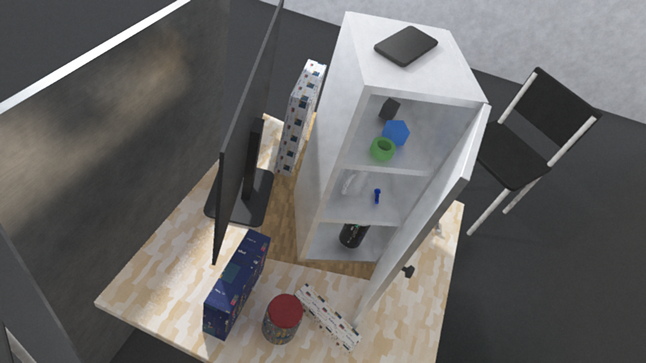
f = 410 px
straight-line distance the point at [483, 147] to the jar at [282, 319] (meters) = 1.797
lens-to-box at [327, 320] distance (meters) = 0.992
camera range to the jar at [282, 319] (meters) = 0.896
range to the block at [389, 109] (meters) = 0.934
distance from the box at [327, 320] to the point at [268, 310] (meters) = 0.164
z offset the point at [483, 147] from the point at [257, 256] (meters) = 1.385
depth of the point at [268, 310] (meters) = 0.907
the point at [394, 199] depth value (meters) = 1.064
